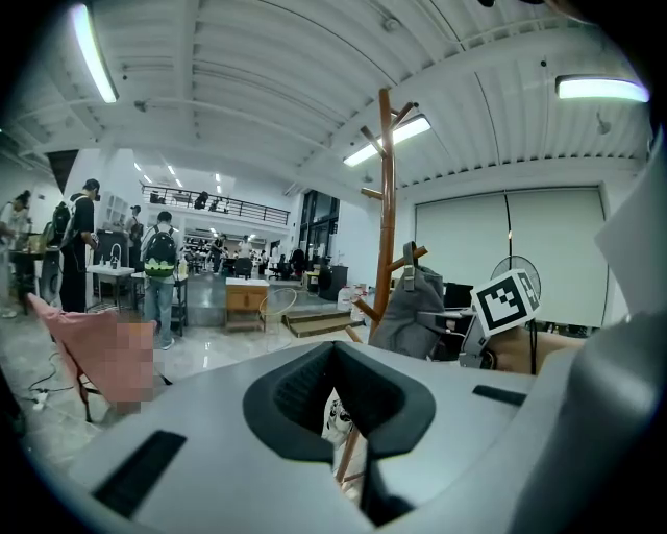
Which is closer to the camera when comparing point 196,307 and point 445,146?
point 445,146

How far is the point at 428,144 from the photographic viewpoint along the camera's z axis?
6.097ft

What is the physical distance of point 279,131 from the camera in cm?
195.0

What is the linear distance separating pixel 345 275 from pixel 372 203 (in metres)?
2.17

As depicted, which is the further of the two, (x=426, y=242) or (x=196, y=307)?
(x=426, y=242)

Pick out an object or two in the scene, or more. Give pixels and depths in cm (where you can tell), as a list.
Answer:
- hanging cloth (411,313)
- stand (387,188): 35.7 cm

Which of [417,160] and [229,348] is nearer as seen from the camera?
[229,348]

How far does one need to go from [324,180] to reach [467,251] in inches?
132.87

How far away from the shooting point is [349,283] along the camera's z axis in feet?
15.52

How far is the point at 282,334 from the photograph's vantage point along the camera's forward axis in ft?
8.43

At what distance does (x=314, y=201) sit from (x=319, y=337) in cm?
679.4

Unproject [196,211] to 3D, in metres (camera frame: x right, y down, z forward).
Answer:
(-6.258, -2.511, 5.653)

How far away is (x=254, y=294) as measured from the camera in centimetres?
238.2

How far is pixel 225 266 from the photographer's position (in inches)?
270.50

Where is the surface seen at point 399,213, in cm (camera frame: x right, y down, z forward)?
(158.9, -126.9, 351.9)

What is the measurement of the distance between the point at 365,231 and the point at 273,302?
3110mm

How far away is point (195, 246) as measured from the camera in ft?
20.23

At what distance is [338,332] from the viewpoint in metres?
2.90
